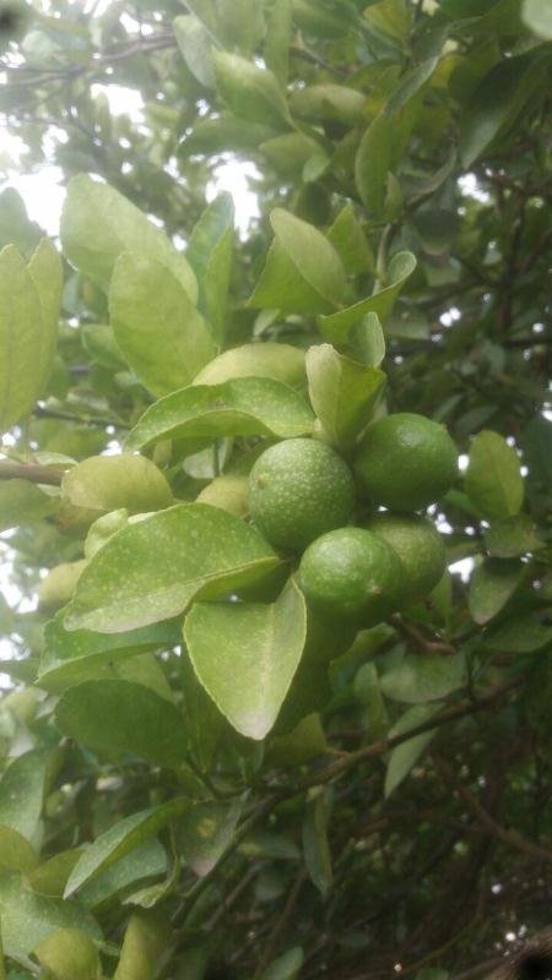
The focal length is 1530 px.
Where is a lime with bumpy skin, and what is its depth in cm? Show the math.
Location: (299, 493)
Endpoints: (270, 542), (328, 446)
Size in pixels = √((328 - 270)² + (542 - 446)²) = 112 px
Physical size ≈ 4.4 cm
Distance = focal length · physical size / size in pixels = 1530 · 4.4 / 112 = 60.1 cm
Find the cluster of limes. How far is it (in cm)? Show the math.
Location: (328, 516)
Endpoints: (301, 587), (433, 423)
Size in pixels = √((433 - 301)² + (587 - 423)²) = 211 px
Physical size ≈ 8.3 cm
Distance = focal length · physical size / size in pixels = 1530 · 8.3 / 211 = 60.2 cm
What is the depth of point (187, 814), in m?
0.692
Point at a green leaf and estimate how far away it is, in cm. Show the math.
Location: (171, 572)
Endpoints: (68, 609), (256, 533)
Size in pixels = √((256 - 68)² + (609 - 533)²) = 203 px
Physical size ≈ 7.6 cm
Distance = focal length · physical size / size in pixels = 1530 · 7.6 / 203 = 57.3 cm
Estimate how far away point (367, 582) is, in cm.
56.0
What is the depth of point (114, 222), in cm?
68.5
